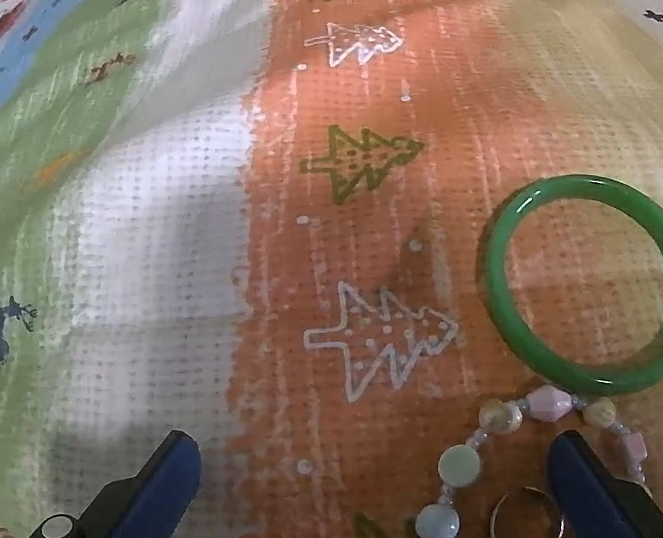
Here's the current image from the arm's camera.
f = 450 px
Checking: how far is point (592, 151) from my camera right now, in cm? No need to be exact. 14 centimetres
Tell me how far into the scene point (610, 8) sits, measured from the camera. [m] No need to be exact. 0.20 metres
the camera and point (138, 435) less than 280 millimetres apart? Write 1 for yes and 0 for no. 1
